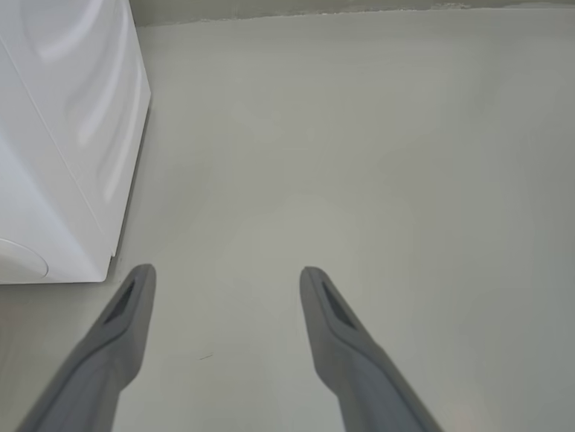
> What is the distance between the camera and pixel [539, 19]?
922 mm.
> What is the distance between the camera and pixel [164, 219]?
495 mm.
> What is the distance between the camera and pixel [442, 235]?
504 mm.
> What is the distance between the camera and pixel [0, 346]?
364 mm.
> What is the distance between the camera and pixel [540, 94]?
722 mm.
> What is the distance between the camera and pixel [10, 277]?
375 mm.
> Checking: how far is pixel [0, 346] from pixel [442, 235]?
551 mm.
